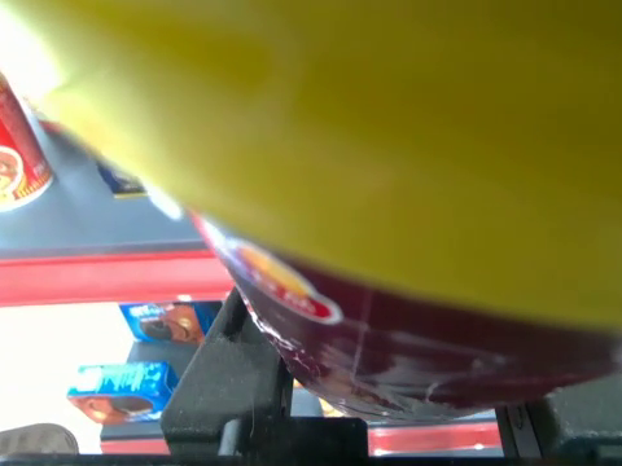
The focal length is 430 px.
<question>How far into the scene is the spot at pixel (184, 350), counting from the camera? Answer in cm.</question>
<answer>66.6</answer>
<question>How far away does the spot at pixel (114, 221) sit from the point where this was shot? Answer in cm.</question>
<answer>34.1</answer>
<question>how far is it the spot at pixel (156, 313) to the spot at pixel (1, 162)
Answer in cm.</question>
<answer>34.6</answer>
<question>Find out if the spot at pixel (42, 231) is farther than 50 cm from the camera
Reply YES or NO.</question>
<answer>NO</answer>
